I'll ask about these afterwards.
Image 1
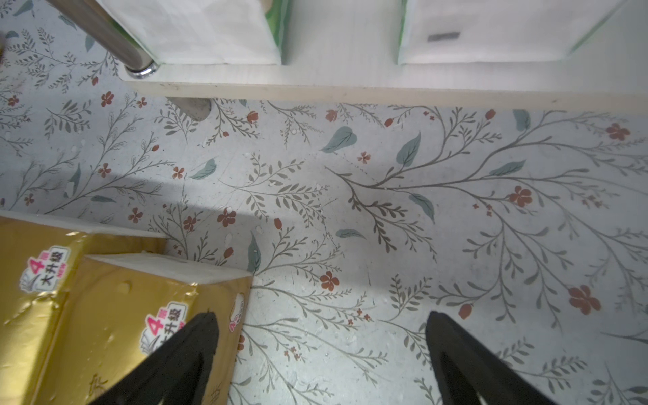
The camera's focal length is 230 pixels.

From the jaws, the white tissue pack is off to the left as seen in the photo.
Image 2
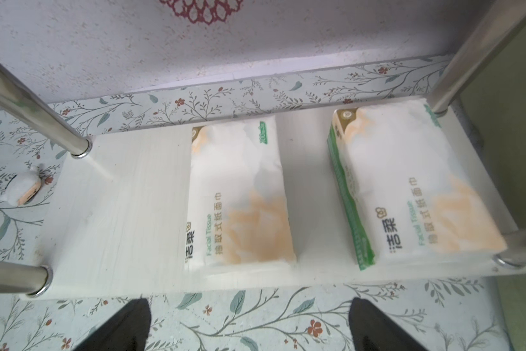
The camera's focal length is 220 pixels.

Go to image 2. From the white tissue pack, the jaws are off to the left as seen in the photo.
